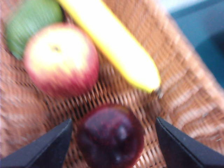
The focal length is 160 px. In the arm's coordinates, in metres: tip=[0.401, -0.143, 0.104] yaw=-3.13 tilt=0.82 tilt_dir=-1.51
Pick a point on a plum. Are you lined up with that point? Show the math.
Plum: pixel (111, 136)
Spot straight below the gripper: (116, 124)
Gap right in the image ≈ -0.004 m
Gap up in the image ≈ -0.009 m
Image right, in the arm's axes = (cos(yaw), sin(yaw)) = (cos(-3.13), sin(-3.13)) = (-1.000, -0.012)
Image up, in the arm's axes = (-sin(yaw), cos(yaw)) = (0.012, -1.000)
Move = gap right × image right + gap up × image up = -0.004 × (-1.000, -0.012) + (-0.009) × (0.012, -1.000) = (0.004, 0.009) m
Goal = tip + move = (0.401, -0.143) + (0.004, 0.009) = (0.405, -0.134) m
Distance to move = √(0.004² + 0.009²) = 0.010 m
Lined up (within 0.02 m)? 0.010 < 0.02, so yes
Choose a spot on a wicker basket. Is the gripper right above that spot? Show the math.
Wicker basket: pixel (181, 104)
Spot straight below the gripper: (116, 124)
Gap right in the image ≈ 0.067 m
Gap up in the image ≈ 0.027 m
Image right, in the arm's axes = (cos(yaw), sin(yaw)) = (cos(-3.13), sin(-3.13)) = (-1.000, -0.012)
Image up, in the arm's axes = (-sin(yaw), cos(yaw)) = (0.012, -1.000)
Move = gap right × image right + gap up × image up = 0.067 × (-1.000, -0.012) + 0.027 × (0.012, -1.000) = (-0.067, -0.028) m
Goal = tip + move = (0.401, -0.143) + (-0.067, -0.028) = (0.334, -0.171) m
Distance to move = √((-0.067)² + (-0.028)²) = 0.073 m
Lined up (within 0.02 m)? 0.073 ≥ 0.02, so no
